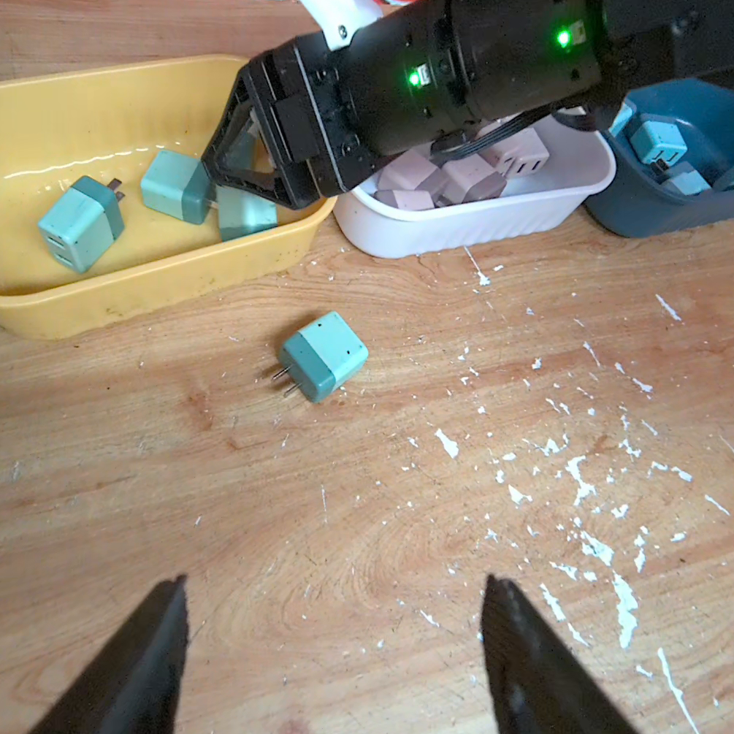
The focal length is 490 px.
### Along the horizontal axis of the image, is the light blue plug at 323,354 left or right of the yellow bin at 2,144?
Right.

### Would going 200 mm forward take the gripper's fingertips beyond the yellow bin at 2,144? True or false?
False.

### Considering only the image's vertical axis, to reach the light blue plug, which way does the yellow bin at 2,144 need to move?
Down.

